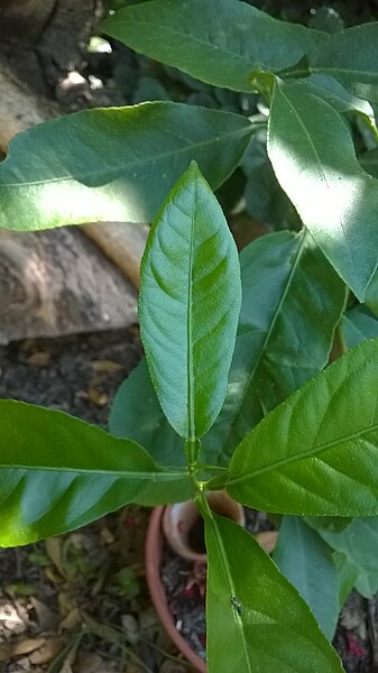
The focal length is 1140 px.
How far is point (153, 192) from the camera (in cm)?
52.2
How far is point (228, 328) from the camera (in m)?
0.435
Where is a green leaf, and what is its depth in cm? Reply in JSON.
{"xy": [191, 305], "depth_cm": 43.4}
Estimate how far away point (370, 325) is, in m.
0.584
